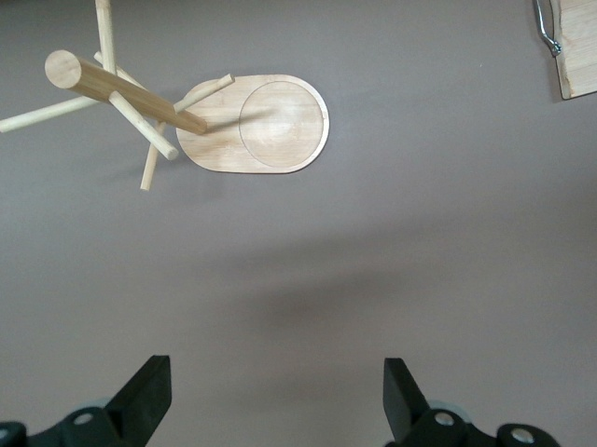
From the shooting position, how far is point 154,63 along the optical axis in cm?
51.0

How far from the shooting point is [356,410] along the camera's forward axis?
0.58 m

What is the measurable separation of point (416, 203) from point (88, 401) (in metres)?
0.62

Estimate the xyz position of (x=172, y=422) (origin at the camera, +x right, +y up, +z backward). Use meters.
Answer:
(-0.214, -0.323, -0.594)

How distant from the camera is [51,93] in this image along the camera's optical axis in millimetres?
519

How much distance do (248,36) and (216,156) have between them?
0.565 ft

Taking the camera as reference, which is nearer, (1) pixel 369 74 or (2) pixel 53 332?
(1) pixel 369 74

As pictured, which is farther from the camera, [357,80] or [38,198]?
[38,198]

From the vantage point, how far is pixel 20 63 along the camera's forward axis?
1.687ft

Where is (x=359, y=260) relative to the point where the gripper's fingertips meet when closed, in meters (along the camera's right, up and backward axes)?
(0.097, 0.013, -0.378)

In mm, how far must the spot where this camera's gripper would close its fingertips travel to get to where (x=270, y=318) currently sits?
406

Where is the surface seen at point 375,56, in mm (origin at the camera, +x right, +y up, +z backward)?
(102, 237, -498)

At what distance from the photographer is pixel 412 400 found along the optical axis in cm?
11.5

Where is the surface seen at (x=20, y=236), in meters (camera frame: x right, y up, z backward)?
(-0.434, -0.013, -0.554)

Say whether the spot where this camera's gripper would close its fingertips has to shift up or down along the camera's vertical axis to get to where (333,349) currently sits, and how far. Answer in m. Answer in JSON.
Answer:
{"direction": "down", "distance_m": 0.129}

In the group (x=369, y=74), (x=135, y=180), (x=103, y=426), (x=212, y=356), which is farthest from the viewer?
(x=212, y=356)

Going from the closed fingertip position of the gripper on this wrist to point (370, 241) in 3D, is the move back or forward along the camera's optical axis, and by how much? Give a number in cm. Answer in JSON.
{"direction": "forward", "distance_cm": 37.3}

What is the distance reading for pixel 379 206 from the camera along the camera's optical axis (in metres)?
0.53

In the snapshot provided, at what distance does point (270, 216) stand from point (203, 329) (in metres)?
0.21

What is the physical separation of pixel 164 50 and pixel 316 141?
0.820 ft

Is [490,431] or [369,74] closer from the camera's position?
[369,74]

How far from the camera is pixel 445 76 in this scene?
19.62 inches

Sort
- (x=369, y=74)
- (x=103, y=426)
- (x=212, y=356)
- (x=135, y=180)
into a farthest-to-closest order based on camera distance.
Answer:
1. (x=212, y=356)
2. (x=135, y=180)
3. (x=369, y=74)
4. (x=103, y=426)

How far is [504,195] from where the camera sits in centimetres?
52.0

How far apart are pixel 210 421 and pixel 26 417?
0.31 metres

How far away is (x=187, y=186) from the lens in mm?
535

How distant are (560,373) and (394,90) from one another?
504mm
